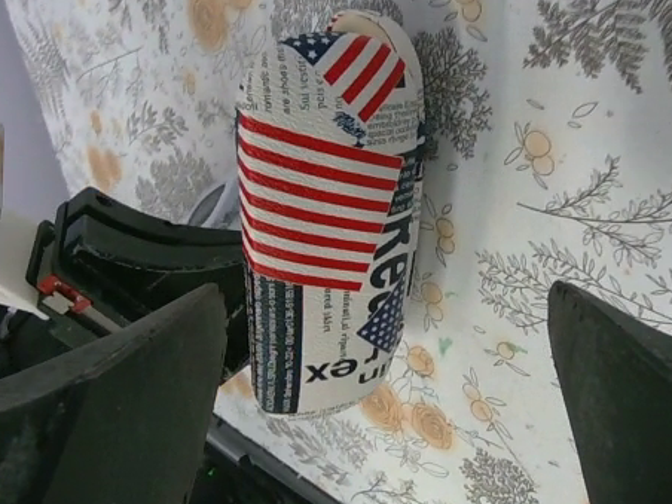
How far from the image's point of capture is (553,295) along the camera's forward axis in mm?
143

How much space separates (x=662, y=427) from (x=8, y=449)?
87mm

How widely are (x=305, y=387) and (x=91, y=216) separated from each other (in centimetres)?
11.8

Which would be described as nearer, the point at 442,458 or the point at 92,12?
the point at 442,458

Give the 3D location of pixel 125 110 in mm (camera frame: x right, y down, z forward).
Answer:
(-161, -109, 458)

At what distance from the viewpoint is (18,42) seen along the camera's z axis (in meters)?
0.600

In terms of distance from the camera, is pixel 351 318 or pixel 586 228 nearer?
pixel 586 228

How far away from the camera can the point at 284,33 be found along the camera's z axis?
0.916 ft

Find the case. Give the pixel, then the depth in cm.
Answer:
(332, 217), 19.6 cm

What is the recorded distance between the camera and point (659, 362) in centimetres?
8.7

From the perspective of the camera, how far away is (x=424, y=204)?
25.0 cm

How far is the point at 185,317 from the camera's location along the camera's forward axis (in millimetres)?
123

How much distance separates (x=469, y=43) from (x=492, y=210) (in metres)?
0.064

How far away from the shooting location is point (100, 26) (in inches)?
17.20

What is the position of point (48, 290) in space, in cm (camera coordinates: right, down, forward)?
(-10.8, 1.4, 23.0)

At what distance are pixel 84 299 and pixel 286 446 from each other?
0.269 meters

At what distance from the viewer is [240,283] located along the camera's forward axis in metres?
0.277
